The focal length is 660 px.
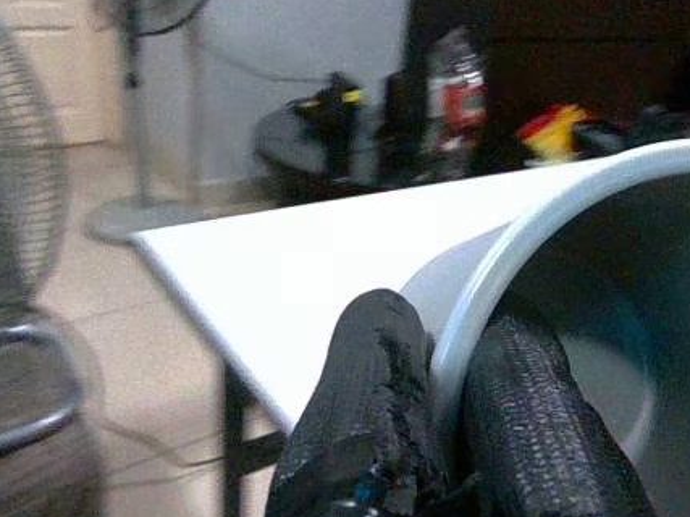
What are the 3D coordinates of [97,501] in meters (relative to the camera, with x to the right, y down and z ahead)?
(-0.231, 0.229, 0.623)

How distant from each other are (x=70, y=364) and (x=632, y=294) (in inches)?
25.19

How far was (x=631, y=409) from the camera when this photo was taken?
0.136 metres

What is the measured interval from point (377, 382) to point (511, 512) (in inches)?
0.73

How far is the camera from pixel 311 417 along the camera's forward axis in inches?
2.65

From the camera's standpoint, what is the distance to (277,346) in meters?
0.397

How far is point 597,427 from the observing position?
6.3 centimetres

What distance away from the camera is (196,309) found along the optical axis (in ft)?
1.413

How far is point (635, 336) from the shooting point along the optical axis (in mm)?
133

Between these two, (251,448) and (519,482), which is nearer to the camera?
(519,482)

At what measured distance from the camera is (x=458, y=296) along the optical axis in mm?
76

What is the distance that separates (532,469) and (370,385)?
0.018m

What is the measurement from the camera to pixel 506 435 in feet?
0.205

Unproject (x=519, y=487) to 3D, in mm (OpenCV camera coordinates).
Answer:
(16, 21, 58)

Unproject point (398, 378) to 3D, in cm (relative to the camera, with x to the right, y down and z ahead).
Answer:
(0.6, 1.3, 6.9)

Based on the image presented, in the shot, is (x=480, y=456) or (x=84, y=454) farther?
(x=84, y=454)

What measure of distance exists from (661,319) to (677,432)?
0.078 feet

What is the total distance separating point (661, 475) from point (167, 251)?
1.397 feet

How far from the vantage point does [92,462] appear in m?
0.606

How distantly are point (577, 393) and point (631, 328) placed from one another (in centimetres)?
7.5
